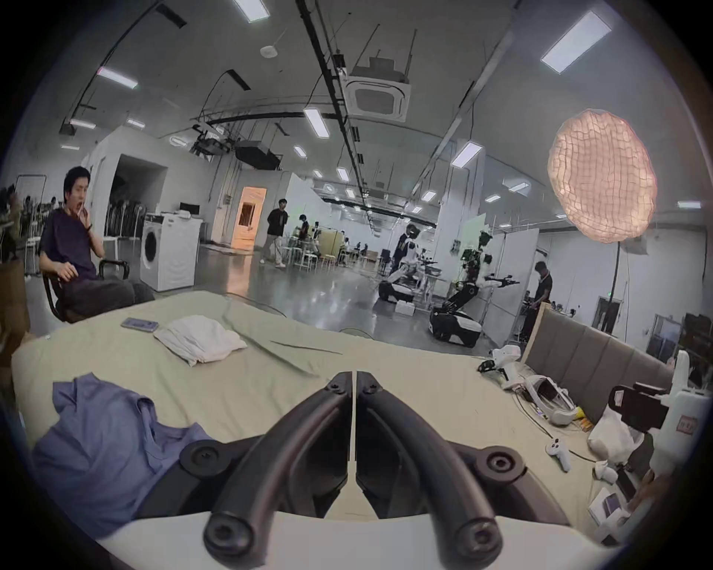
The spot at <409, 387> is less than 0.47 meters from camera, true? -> no
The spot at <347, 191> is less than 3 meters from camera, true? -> no
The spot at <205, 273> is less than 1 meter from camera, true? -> no
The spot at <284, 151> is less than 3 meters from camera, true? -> no
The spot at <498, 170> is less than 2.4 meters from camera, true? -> no
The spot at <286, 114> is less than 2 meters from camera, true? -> no
